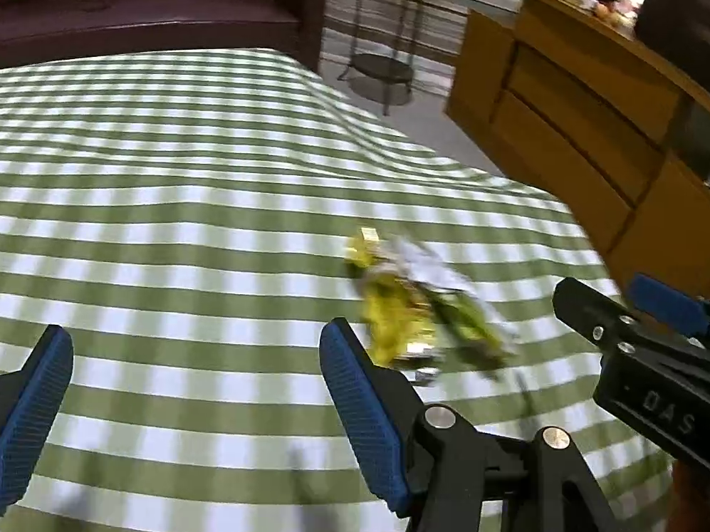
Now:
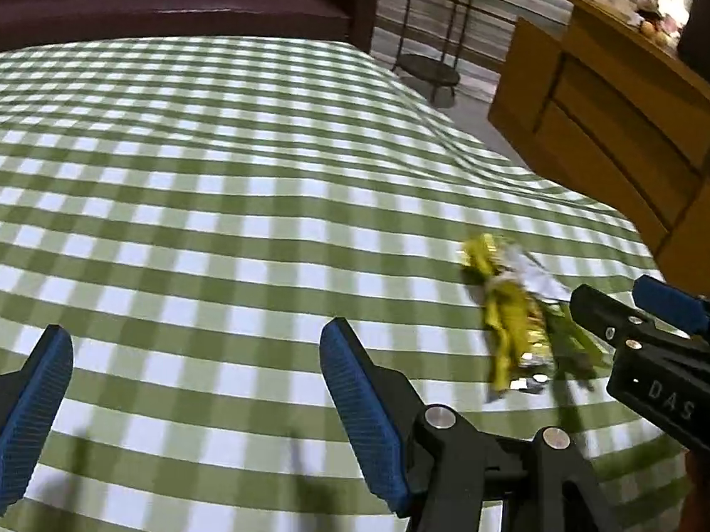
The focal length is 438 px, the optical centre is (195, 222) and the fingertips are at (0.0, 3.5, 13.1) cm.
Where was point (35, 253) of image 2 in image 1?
out of view
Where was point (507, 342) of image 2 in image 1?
[385, 333]
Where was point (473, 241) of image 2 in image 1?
[356, 236]
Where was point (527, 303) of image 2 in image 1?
[409, 293]
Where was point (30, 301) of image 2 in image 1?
out of view
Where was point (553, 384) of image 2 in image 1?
[445, 377]
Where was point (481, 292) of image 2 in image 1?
[362, 285]
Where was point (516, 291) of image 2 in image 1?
[395, 282]
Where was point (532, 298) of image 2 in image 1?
[417, 287]
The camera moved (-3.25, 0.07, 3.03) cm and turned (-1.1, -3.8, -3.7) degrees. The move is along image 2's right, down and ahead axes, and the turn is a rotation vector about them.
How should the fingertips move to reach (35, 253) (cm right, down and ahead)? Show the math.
Same point in image 1: out of view, so can't triangulate
Depth by eye ≈ 20.6 cm
Right of the camera ≈ -7.9 cm
Down from the camera ≈ 1.6 cm
From the fingertips = (right, down, depth) − fingertips = (-7.9, 1.6, 20.6) − (0.0, 3.5, 13.1) = (-7.9, -1.9, 7.5) cm
Between the fingers? no
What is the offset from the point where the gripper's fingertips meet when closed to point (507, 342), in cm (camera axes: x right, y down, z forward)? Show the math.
Same point in image 1: (385, 333)
Lens distortion: too large to triangulate
Depth by eye ≈ 15.1 cm
Right of the camera ≈ 13.7 cm
Down from the camera ≈ 5.3 cm
From the fingertips = (right, down, depth) − fingertips = (13.7, 5.3, 15.1) − (0.0, 3.5, 13.1) = (13.7, 1.8, 2.0) cm
Between the fingers? no
